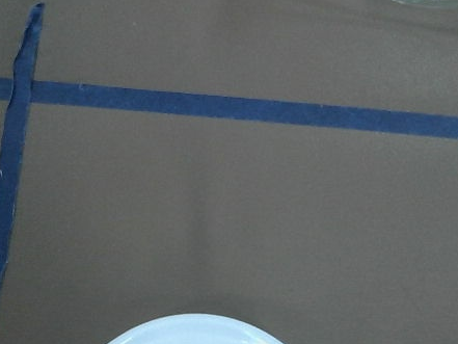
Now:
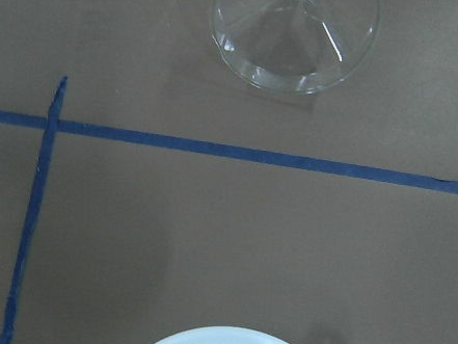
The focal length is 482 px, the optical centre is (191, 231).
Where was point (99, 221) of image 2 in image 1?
[119, 261]
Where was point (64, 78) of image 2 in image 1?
[39, 6]
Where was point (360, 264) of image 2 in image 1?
out of view
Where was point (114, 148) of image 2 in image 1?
[138, 125]
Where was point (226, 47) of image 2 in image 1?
out of view
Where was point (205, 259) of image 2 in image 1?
[321, 318]
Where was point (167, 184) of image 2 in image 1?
[240, 184]
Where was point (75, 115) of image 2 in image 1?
[62, 72]
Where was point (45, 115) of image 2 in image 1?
[8, 75]
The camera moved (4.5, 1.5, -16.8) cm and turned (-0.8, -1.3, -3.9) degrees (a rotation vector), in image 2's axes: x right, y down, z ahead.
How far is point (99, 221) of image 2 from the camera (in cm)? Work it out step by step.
Match in image 1: (119, 261)
Lens distortion: small
Corrected for the turn = (119, 261) rotated by (0.8, 1.3, 3.9) degrees = (129, 250)
Shift in x = 129 − 99 = 30 px
Pixels from centre = 129 − 191 = -62 px
Depth = (focal length × move right − pixels from centre × move ahead) ÷ shift = (482 × 4.5 − (-62) × (-16.8)) ÷ 30 = (2169 − 1041.6) ÷ 30 = 1127.4 ÷ 30 = 37.6 cm
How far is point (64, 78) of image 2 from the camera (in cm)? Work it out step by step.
Match in image 1: (39, 6)
Lens distortion: small
Corrected for the turn = (39, 6) rotated by (0.8, 1.3, 3.9) degrees = (66, -10)
Shift in y = -10 − 78 = -88 px
Pixels from centre = -10 − 231 = -241 px
Depth = (focal length × move down − pixels from centre × move ahead) ÷ shift = (482 × 1.5 − (-241) × (-16.8)) ÷ (-88) = (723 − 4048.8) ÷ (-88) = -3325.8 ÷ (-88) = 37.8 cm
